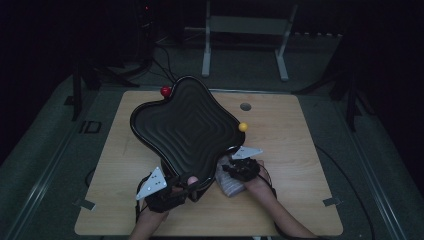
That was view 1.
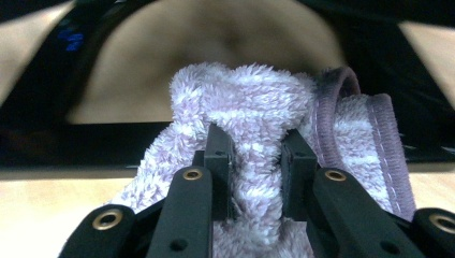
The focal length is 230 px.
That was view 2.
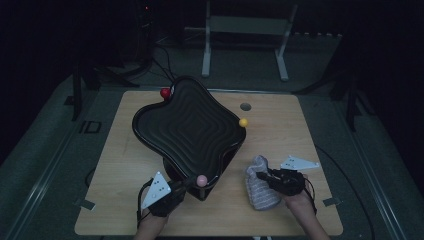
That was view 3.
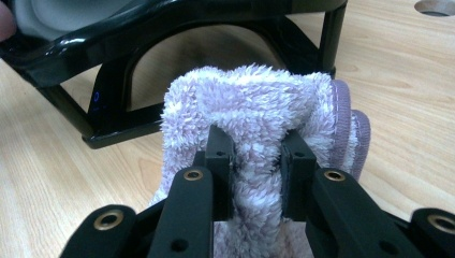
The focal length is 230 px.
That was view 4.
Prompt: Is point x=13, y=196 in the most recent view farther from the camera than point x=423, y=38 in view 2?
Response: Yes

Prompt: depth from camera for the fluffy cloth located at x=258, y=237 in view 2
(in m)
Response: 0.080 m

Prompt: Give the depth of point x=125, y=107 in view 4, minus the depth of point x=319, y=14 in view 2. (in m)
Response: 0.063 m

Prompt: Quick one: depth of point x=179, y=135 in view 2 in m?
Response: 0.099 m

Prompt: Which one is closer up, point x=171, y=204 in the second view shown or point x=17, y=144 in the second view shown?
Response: Point x=171, y=204 in the second view shown

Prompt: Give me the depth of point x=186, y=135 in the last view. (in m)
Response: 0.107 m

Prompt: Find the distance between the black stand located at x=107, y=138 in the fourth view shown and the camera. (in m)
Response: 0.233 m

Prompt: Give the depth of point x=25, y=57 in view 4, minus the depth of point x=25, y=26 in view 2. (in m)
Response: -0.036 m

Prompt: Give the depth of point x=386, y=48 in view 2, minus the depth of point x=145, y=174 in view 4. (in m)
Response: -0.038 m

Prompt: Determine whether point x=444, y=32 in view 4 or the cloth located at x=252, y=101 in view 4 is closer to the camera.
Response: The cloth located at x=252, y=101 in view 4

